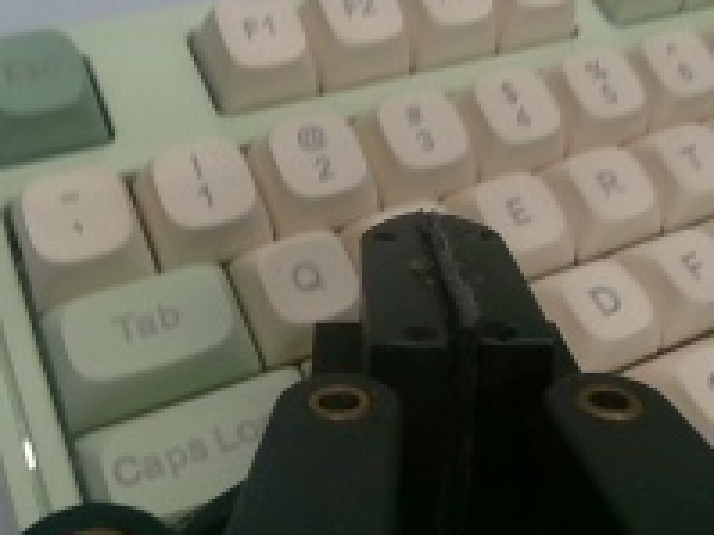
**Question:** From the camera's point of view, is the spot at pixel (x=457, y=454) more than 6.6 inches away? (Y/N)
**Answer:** N

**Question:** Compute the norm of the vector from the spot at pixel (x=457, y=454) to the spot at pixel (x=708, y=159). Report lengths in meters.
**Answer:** 0.09

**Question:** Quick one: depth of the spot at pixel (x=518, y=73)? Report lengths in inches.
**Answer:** 5

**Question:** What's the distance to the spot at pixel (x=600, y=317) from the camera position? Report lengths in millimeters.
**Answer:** 119

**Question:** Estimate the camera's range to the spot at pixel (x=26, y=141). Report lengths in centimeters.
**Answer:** 12

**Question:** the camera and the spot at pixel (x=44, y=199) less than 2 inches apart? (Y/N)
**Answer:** N

